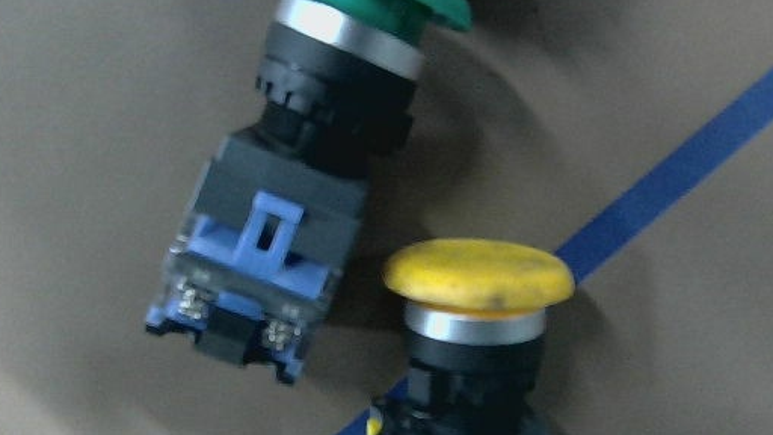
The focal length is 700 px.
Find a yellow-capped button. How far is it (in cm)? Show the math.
Position in the image: (467, 275)
Endpoints: (384, 276), (571, 276)
Span in pixels = 571 - 384 = 187 px
Physical span ≈ 3.6 cm
Depth = focal length × physical span / span in pixels = 700 × 3.6 / 187 = 13.5 cm
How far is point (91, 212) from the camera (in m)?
0.153
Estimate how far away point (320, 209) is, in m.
0.121
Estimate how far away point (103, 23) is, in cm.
14.9
